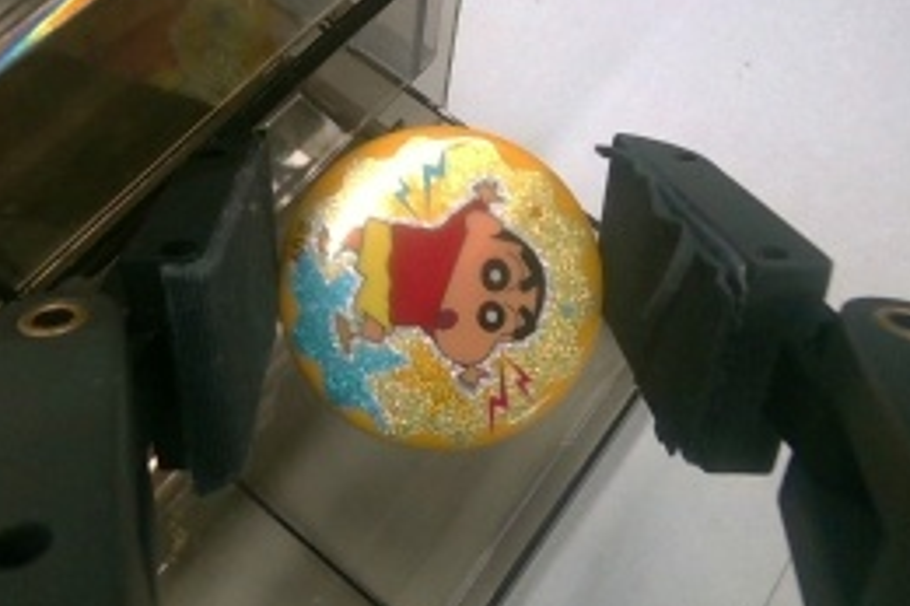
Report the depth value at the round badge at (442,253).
92 mm.
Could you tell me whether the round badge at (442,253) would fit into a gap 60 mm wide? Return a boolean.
True
